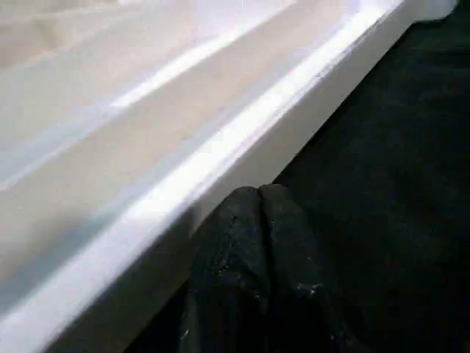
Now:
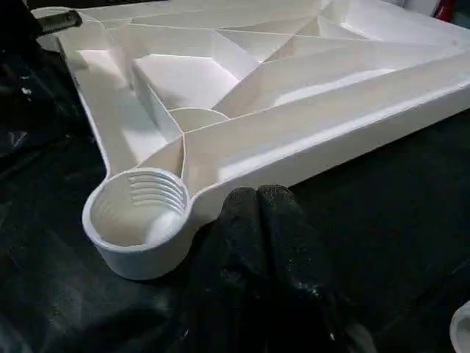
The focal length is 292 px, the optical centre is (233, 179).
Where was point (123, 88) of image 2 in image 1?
out of view
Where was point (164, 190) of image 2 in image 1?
out of view
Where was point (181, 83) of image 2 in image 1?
out of view
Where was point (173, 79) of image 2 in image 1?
out of view
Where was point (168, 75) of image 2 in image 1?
out of view
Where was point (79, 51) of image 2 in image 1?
out of view
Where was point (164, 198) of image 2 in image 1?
out of view
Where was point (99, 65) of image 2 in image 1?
out of view
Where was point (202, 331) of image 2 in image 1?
on the gripper
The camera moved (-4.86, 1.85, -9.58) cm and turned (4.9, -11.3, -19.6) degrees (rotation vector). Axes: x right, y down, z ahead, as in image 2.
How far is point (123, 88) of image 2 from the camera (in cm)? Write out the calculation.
Same point in image 1: out of view, so can't triangulate
Estimated depth: about 29.7 cm
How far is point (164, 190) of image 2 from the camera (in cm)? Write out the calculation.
Same point in image 1: out of view, so can't triangulate
Estimated depth: about 17.1 cm
